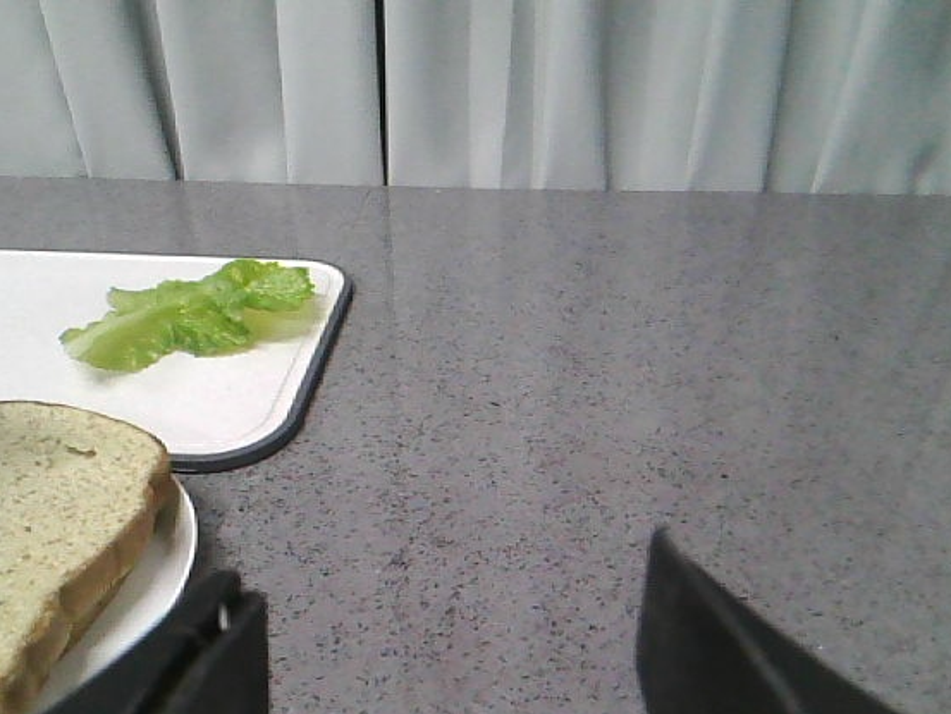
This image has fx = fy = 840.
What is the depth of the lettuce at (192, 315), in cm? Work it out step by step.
Real size ≈ 15.0 cm
Endpoints: (63, 345), (313, 288)
Apparent size = √((313 − 63)² + (345 − 288)²) = 256 px
Distance = focal length × real size ÷ apparent size = 840 × 15.0 ÷ 256 = 49.2 cm
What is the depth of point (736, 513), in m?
0.397
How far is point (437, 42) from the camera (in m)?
0.717
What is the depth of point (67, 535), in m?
0.331
